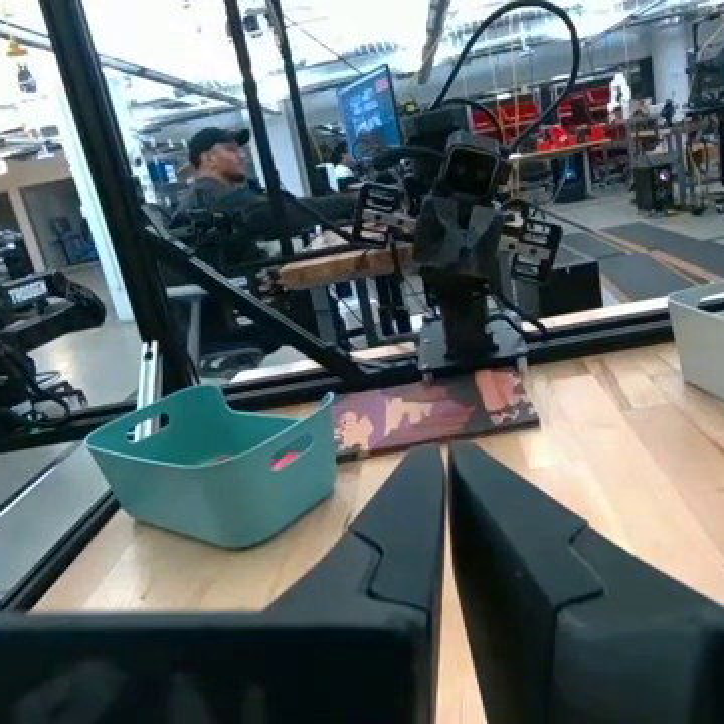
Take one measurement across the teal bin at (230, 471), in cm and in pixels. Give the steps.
Physical size ≈ 19.8 cm
Edges: (99, 467), (334, 467)
Size in the image = 334 − 99 = 235 px
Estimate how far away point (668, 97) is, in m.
5.184
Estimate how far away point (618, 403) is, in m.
0.602
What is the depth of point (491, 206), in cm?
59.8
